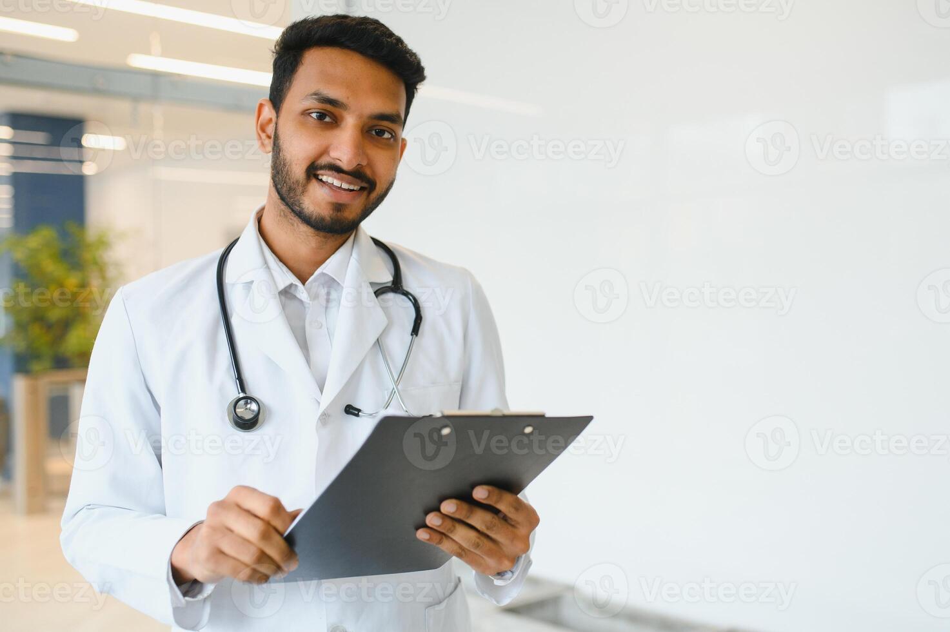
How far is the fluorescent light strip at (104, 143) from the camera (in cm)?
346.9
